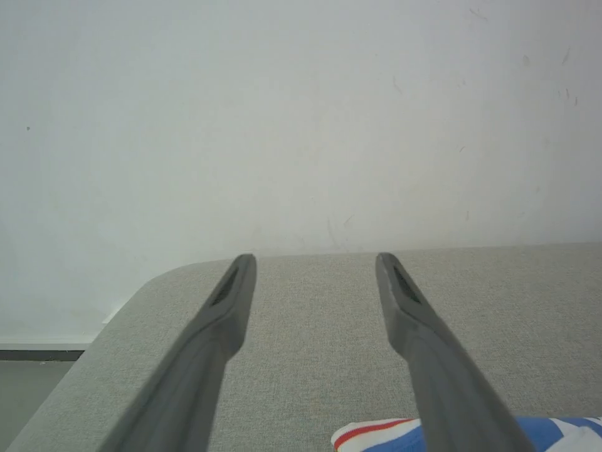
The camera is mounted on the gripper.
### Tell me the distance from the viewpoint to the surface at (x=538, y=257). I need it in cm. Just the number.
39.0

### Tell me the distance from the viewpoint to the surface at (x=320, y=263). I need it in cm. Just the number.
45.1

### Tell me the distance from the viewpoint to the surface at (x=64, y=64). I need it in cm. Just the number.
52.7

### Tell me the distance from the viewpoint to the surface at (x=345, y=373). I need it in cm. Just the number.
26.6

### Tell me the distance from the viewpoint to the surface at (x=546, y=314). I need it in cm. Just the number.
28.8

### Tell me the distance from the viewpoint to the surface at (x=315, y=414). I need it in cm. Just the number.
23.9

